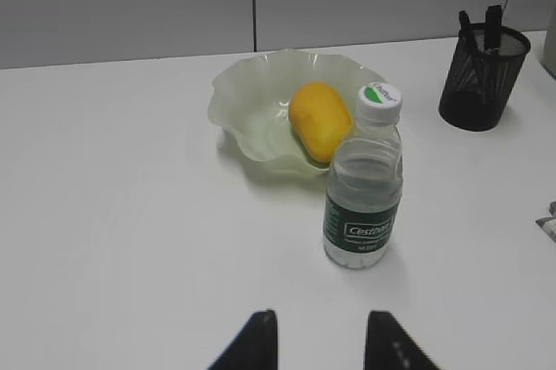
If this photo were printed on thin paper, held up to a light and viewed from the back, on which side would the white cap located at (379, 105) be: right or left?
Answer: Left
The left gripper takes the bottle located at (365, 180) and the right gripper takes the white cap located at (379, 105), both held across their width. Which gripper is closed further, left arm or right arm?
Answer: Right arm
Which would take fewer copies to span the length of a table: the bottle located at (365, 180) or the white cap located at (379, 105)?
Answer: The bottle
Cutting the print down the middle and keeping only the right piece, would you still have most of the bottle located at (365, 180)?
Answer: Yes
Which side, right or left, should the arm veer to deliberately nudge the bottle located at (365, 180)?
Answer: Right
